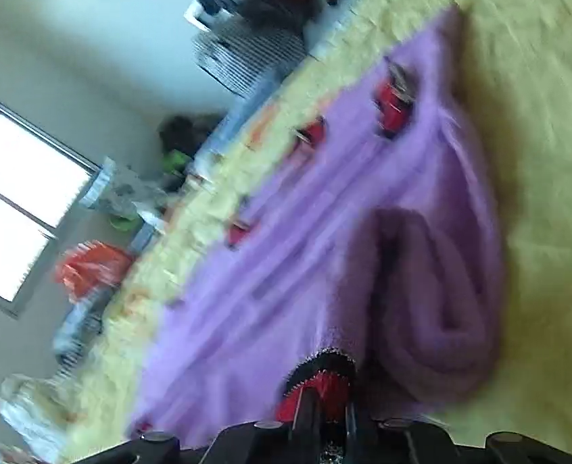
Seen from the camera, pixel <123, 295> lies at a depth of 109.7 cm.
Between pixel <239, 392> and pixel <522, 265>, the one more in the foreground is pixel <522, 265>.
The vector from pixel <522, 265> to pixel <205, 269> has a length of 45.8 cm.
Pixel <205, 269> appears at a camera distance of 57.6 cm.
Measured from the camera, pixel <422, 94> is 28.7 cm away.
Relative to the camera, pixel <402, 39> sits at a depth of 43.2 cm.
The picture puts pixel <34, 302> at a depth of 249.2 cm.
